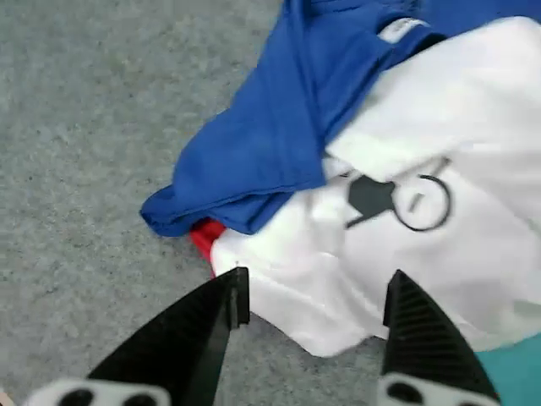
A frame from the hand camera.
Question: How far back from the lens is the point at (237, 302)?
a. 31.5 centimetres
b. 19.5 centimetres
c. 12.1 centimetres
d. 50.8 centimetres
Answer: c

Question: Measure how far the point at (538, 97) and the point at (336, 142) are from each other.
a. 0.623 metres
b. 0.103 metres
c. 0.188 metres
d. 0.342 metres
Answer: b

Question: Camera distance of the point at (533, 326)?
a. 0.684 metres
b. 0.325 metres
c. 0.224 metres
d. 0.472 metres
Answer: c

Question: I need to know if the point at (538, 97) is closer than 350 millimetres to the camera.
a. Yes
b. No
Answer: a

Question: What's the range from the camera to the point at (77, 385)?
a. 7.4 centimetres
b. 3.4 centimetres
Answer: a

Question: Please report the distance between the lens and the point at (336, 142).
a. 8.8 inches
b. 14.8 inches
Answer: a

